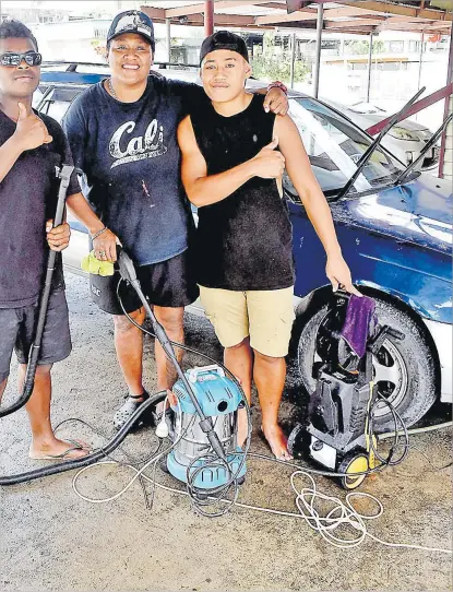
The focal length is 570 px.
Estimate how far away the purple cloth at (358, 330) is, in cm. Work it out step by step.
Endpoints: (367, 296), (354, 353)
True size ≈ 26.6 cm
Size in the image = √((367 − 354)² + (353 − 296)²) = 58 px
Depth = focal length × true size ÷ size in the image = 570 × 26.6 ÷ 58 = 261.4 cm
